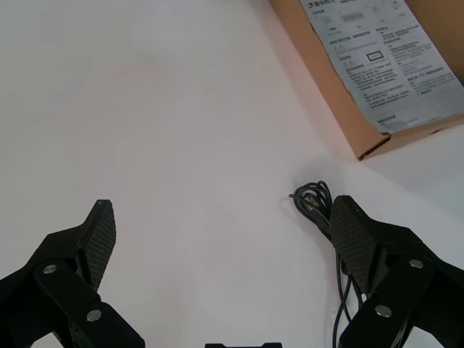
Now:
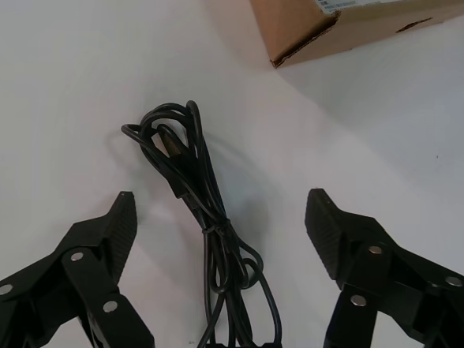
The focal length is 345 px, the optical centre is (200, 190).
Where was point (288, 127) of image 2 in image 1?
[372, 192]
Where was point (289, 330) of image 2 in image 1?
hidden
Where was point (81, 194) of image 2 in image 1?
[268, 229]
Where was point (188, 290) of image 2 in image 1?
[327, 282]
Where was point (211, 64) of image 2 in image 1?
[324, 162]
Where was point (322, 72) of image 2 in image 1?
[388, 161]
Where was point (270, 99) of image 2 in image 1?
[359, 178]
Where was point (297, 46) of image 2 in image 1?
[372, 149]
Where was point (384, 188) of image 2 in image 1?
[442, 226]
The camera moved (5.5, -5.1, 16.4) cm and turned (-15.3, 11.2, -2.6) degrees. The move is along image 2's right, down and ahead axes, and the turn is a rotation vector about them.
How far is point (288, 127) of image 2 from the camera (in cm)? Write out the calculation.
Same point in image 1: (372, 192)
Lens distortion: small
Corrected for the turn = (372, 192) rotated by (15.3, -11.2, 2.6) degrees = (300, 107)
Shift in y = 107 - 127 = -20 px
Pixels from centre = 107 - 190 = -83 px
Depth = (focal length × move down - pixels from centre × move ahead) / shift = (345 × (-5.1) - (-83) × 16.4) / (-20) = (-1759.5 - (-1361.2)) / (-20) = -398.3 / (-20) = 19.9 cm
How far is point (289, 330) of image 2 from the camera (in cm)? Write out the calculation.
Same point in image 1: hidden, so can't triangulate
Estimated depth ≈ 19.3 cm
